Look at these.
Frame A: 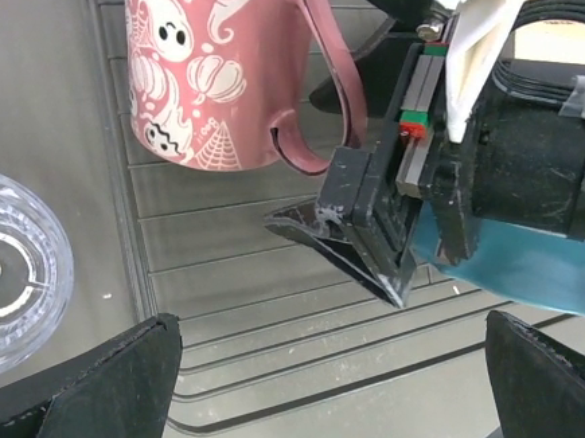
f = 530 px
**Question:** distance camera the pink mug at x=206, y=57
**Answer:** The camera is 23.0 centimetres from the pink mug at x=206, y=57.

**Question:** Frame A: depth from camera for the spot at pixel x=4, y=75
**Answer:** Approximately 30.0 centimetres.

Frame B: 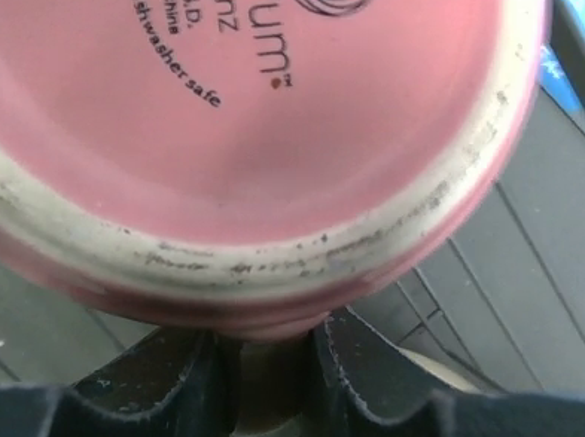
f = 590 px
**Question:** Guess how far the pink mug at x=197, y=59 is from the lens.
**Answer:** Estimated at 6.8 centimetres.

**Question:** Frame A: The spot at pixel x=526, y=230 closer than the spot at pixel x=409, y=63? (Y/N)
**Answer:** N

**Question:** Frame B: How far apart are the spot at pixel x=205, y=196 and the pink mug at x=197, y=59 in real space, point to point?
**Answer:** Looks like 1.6 centimetres.

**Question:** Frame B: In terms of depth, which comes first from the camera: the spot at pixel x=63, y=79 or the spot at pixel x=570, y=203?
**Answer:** It's the spot at pixel x=63, y=79.

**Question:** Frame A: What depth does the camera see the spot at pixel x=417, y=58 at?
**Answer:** The spot at pixel x=417, y=58 sits about 16.5 centimetres away.

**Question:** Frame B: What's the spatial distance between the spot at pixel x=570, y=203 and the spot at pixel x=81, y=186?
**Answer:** My estimate is 26.6 centimetres.

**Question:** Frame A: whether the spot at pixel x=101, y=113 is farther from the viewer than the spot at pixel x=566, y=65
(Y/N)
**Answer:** Y

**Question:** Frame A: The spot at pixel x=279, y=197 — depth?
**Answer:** Maybe 35.1 centimetres.

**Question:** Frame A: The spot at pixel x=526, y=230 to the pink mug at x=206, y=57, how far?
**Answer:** About 16.4 centimetres, straight-line.

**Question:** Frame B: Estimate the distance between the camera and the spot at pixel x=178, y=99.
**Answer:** It's roughly 6.8 centimetres from the lens.

